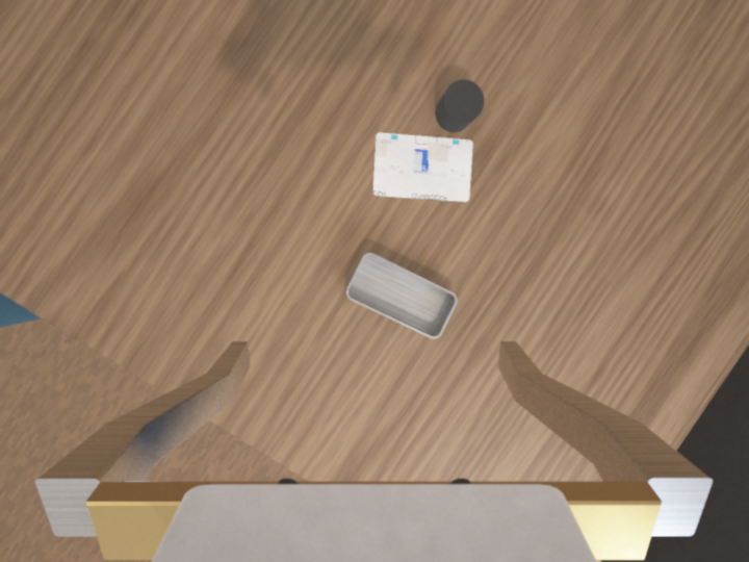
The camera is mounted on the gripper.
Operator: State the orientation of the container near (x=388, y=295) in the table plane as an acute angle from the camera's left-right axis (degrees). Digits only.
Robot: 26
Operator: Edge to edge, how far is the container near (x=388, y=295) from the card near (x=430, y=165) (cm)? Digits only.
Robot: 5
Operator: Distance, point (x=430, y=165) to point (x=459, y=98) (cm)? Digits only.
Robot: 6
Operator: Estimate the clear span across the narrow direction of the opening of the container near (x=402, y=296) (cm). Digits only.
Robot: 4
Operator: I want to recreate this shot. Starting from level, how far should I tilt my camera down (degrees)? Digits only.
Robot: 84
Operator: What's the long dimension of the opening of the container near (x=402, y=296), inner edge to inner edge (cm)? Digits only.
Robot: 9
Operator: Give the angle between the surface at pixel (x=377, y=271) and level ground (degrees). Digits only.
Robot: 0
